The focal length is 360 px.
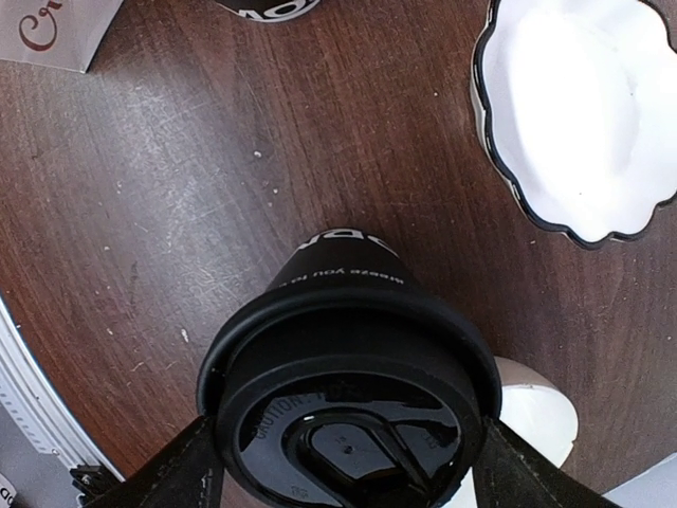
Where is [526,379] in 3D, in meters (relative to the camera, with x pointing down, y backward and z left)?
(0.062, -0.151, -0.088)

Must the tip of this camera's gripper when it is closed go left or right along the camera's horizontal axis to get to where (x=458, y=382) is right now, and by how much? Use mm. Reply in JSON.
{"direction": "right", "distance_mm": 25}

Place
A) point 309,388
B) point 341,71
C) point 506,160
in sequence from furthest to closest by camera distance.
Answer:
point 341,71 → point 506,160 → point 309,388

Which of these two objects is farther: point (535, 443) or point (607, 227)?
point (535, 443)

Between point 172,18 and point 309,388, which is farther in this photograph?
point 172,18

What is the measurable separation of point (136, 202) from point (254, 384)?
6.45 inches

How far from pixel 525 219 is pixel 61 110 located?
0.296 meters

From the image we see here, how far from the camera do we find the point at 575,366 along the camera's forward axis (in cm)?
21.8

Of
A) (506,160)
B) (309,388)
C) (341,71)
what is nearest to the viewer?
(309,388)

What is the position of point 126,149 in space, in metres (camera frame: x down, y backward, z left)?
(-0.060, -0.179, 0.128)

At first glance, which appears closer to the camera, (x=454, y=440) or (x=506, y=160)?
(x=454, y=440)

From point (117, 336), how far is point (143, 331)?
0.084 feet

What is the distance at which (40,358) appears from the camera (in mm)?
229

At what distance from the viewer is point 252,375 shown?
7.6 centimetres

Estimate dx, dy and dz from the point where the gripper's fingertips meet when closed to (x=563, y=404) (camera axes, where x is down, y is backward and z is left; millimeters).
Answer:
(25, -59, -112)

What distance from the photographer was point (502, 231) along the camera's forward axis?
0.189 m

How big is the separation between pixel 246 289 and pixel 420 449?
0.145m

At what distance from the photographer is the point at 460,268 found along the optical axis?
19.6cm

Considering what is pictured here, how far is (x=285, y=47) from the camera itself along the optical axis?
163 millimetres

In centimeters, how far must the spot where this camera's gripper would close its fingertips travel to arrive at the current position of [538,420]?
12.8

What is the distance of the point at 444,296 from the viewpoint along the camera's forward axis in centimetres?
20.2

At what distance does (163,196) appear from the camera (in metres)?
0.187

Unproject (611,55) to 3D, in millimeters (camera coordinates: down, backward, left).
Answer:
(-113, -145, -155)

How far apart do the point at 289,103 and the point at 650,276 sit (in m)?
0.270

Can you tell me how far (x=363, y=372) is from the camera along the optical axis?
74mm

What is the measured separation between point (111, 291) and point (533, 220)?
251 millimetres

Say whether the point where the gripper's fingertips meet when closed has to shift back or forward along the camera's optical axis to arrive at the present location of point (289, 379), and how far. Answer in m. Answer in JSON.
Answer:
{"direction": "back", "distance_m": 0.018}
